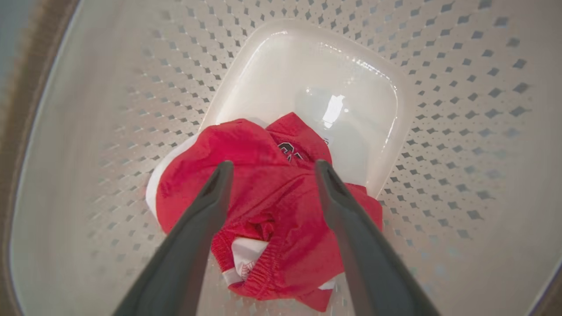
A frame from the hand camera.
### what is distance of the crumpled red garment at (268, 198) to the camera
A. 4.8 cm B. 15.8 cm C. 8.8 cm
B.

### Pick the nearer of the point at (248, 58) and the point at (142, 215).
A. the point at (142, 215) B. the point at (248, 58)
A.

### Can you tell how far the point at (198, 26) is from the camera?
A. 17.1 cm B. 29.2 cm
A.

